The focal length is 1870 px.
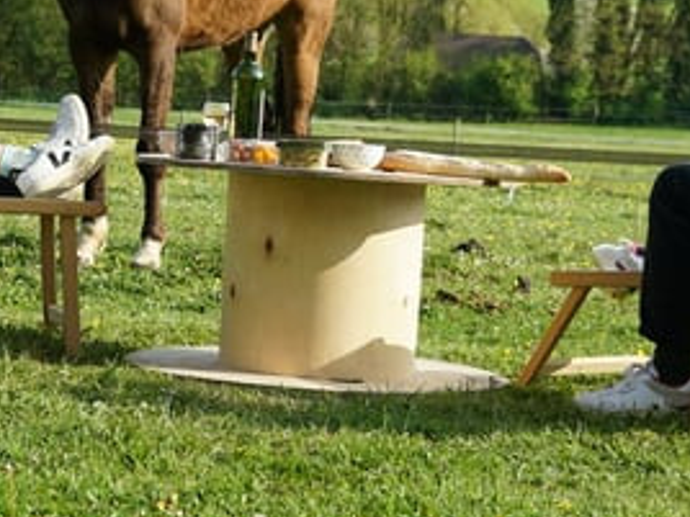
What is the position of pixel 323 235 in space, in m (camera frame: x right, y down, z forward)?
(-0.07, -0.07, 5.99)

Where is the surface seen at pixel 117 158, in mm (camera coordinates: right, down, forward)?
(-1891, -833, 15453)

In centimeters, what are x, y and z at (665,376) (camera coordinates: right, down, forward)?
(96, 35, 566)

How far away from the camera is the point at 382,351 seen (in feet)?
19.9

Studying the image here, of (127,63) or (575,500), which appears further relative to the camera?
(127,63)

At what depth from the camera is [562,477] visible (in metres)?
4.68

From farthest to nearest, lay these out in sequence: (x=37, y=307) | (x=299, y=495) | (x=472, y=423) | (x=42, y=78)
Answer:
(x=42, y=78) → (x=37, y=307) → (x=472, y=423) → (x=299, y=495)

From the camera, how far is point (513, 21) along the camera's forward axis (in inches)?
1521

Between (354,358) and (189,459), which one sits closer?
(189,459)

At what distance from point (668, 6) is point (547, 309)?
3370cm

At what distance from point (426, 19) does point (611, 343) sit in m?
28.2

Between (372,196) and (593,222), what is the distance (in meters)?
7.22

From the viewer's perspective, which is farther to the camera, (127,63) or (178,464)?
(127,63)

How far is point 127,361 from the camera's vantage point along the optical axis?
6058mm

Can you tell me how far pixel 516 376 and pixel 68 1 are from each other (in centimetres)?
379

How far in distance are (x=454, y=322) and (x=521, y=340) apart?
1.75 feet

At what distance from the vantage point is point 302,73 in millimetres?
10946

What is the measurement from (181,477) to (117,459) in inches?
7.9

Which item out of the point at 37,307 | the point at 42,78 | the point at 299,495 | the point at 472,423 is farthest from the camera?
the point at 42,78

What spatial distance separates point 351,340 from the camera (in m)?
6.03

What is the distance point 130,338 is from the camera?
6638mm

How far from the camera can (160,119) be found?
31.0ft

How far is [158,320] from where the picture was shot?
7.36m
